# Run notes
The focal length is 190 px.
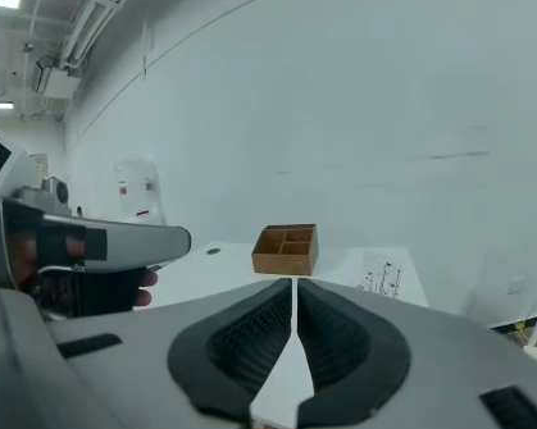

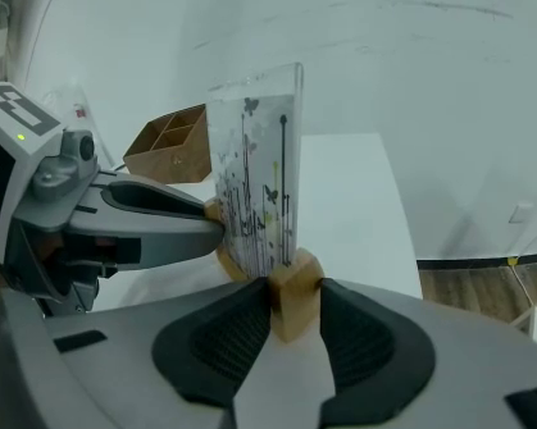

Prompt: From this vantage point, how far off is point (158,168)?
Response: Approximately 34.3 cm.

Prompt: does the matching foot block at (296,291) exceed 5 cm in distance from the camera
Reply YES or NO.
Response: YES.

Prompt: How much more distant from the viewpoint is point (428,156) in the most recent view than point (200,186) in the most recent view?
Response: About 14.6 cm further away.

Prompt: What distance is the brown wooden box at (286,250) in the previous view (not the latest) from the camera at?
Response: Maybe 64.1 cm.

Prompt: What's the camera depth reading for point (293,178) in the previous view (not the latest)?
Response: Around 93.6 cm.

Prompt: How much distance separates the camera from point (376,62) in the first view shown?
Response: 59.6 cm from the camera.

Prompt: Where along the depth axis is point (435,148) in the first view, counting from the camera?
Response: About 59.4 cm from the camera.

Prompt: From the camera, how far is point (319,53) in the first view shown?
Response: Its depth is about 69.2 cm.

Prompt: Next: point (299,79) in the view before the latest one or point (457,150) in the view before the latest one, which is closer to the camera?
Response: Point (457,150) in the view before the latest one is nearer the lens.

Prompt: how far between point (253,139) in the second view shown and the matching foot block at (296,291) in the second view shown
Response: Close to 8.8 cm.

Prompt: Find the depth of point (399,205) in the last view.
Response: It's about 18.9 cm away.

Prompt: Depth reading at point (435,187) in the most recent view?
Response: Around 52.5 cm.

